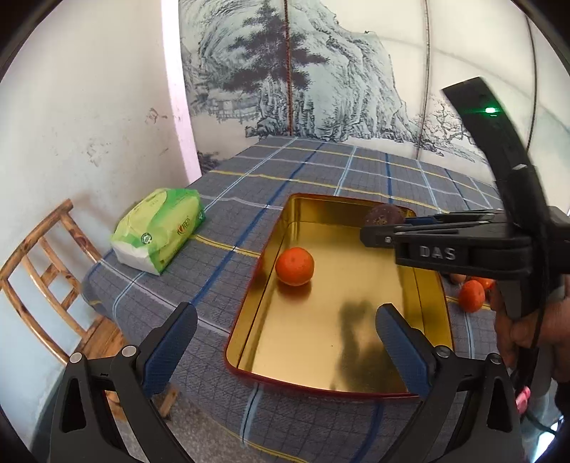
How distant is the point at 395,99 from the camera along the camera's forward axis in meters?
0.572

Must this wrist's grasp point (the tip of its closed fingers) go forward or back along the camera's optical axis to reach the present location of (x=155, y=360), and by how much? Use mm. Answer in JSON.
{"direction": "back", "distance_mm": 69}

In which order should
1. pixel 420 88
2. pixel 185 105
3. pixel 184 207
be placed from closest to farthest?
pixel 184 207 < pixel 420 88 < pixel 185 105

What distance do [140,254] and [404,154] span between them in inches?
33.20

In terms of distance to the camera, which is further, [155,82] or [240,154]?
[155,82]

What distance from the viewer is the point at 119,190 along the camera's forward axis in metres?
0.691

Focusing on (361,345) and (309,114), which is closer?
(361,345)

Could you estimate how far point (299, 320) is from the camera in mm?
204

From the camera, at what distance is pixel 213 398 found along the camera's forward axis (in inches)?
5.90

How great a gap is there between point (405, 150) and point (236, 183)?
634 millimetres

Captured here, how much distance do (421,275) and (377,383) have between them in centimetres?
13.3

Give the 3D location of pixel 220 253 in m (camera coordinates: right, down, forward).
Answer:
(-0.086, 0.016, 0.279)

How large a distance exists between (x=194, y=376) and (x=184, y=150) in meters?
1.069

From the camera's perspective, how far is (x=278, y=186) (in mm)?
415

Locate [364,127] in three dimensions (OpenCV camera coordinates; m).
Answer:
(0.280, -0.408, 0.678)

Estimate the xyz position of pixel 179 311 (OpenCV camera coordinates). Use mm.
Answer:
(-50, 33, 90)

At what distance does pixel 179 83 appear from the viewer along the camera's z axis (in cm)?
71.2

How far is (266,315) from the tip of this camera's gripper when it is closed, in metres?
0.089

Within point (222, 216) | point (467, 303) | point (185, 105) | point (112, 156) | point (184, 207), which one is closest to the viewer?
point (467, 303)

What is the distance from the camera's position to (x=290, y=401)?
145mm

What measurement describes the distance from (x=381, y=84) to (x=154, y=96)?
916mm

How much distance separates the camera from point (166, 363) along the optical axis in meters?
0.070

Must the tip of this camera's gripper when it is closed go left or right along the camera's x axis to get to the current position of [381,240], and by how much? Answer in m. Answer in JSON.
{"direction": "right", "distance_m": 0.073}

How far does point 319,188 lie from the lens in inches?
16.05

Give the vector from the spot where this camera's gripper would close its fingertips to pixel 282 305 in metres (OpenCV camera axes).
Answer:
(-0.003, 0.031, 0.087)

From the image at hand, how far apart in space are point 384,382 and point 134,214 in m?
0.347

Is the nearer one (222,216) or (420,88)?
(222,216)
